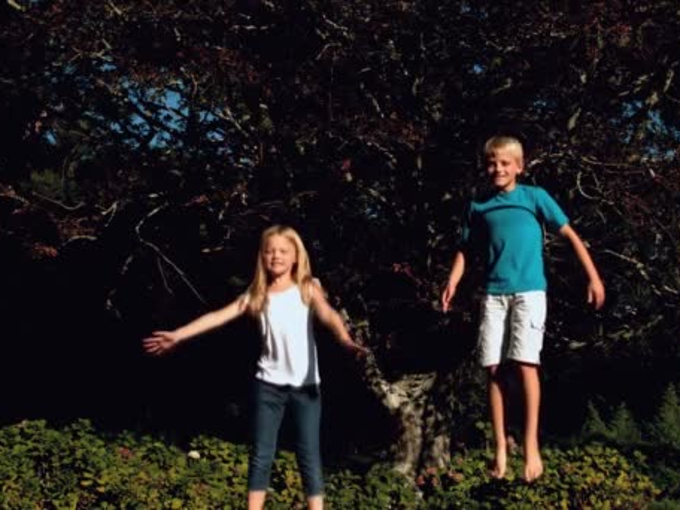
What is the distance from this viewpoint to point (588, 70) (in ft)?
33.3

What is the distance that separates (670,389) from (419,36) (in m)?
4.20

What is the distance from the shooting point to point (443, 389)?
1174cm

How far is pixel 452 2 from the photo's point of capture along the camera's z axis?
9.77m

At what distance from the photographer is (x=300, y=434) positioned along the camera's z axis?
217 inches

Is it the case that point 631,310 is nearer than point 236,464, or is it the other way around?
point 236,464

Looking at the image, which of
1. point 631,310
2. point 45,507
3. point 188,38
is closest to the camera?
point 45,507

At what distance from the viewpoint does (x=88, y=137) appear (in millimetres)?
11734

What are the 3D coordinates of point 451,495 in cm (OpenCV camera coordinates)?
(89, 193, 863)

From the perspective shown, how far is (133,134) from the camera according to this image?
37.6 feet

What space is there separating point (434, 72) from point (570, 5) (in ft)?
5.73

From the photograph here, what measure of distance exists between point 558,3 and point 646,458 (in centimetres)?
437

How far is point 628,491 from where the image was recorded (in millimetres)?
9040

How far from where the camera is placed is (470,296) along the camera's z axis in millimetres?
10325

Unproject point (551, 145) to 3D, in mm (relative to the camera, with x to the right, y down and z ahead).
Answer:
(1938, -1007, 9909)

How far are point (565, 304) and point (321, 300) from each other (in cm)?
659

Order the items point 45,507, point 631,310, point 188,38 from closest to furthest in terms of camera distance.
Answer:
point 45,507 < point 188,38 < point 631,310

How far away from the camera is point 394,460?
11530 mm

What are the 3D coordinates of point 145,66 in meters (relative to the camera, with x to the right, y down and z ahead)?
(-1.76, -1.71, 9.79)

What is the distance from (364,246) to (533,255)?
17.8ft

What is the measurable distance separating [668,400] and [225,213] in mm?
4716

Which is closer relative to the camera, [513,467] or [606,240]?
[513,467]

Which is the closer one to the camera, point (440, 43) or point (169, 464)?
point (169, 464)
